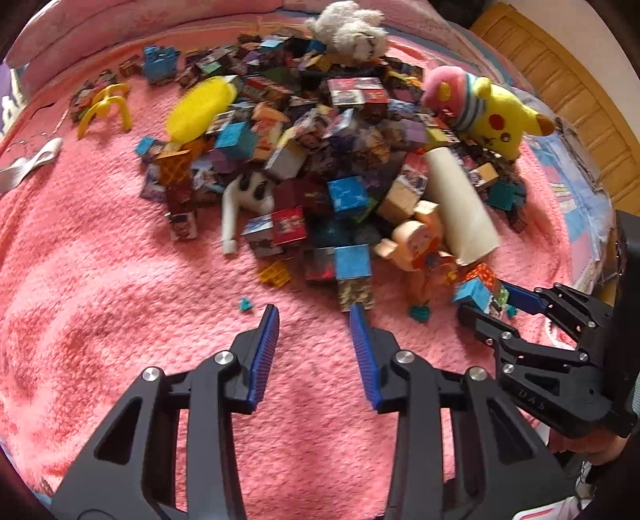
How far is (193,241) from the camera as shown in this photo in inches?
6.29

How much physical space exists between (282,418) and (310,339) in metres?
0.052

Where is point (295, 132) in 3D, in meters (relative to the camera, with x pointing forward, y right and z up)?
(0.149, -0.014, 0.080)

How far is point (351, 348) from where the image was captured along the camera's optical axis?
5.76 inches

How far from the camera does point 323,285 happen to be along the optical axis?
0.164m

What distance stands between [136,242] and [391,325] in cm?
19.5

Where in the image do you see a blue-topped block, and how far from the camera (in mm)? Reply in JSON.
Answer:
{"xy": [352, 262], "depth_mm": 147}

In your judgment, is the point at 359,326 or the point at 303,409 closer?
the point at 359,326

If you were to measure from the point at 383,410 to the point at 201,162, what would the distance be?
0.203m

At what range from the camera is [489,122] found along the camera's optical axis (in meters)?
0.217

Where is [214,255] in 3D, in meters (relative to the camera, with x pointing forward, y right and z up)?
(0.157, -0.069, -0.001)

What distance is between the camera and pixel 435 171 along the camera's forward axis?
18.0cm

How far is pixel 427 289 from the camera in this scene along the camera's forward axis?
0.593ft

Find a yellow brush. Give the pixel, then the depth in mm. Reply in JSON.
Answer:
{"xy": [199, 107], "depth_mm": 168}

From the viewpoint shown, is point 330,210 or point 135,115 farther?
point 135,115

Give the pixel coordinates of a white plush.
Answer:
[352, 24]

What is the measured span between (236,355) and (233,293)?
0.078 m

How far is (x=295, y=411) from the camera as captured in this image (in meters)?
0.122

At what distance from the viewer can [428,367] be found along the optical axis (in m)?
0.069

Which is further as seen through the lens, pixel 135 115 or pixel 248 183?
pixel 135 115
